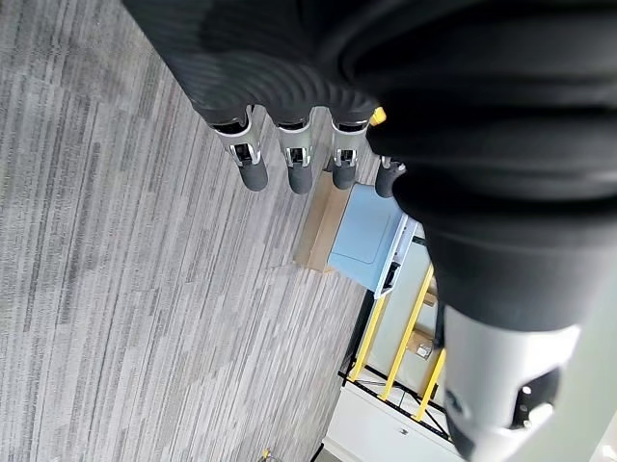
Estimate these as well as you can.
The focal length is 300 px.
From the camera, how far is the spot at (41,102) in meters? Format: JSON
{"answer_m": 0.420}
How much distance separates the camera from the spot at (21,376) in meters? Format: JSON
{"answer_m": 0.537}
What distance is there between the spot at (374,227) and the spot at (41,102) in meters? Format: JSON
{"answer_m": 0.957}
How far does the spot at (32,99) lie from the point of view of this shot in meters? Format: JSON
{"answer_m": 0.409}
